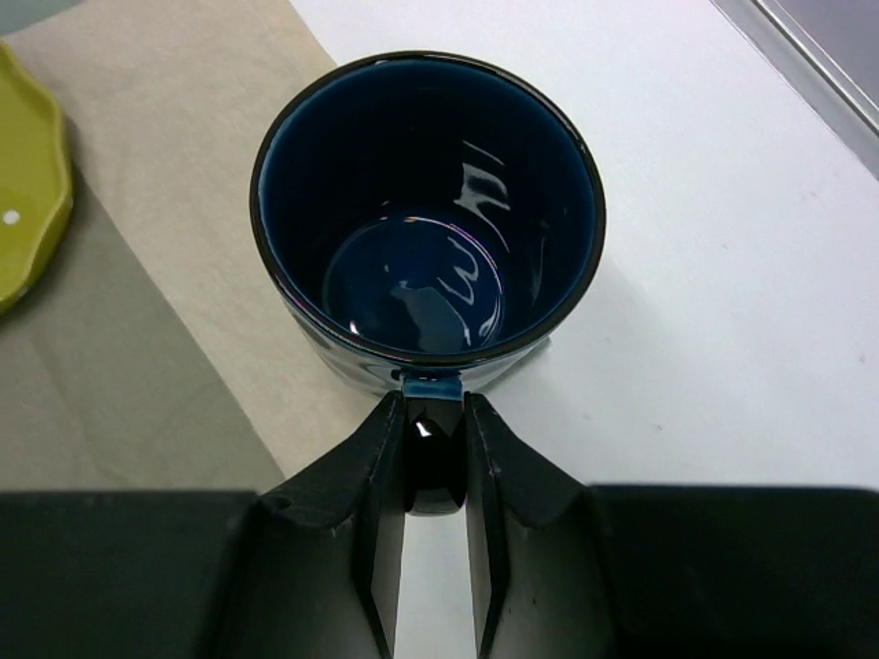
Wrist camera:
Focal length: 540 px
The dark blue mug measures 9 cm across.
